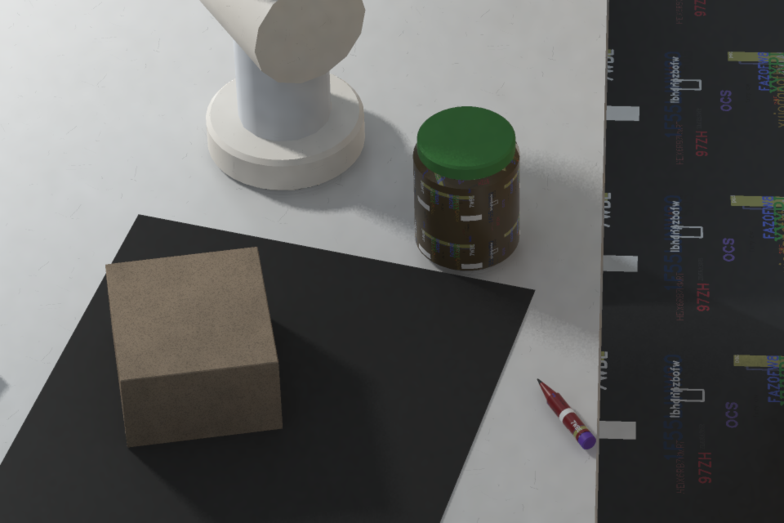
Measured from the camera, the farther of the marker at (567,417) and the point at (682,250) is the point at (682,250).
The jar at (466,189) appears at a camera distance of 281 cm.
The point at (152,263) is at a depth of 278 cm.
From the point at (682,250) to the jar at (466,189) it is 119 cm.
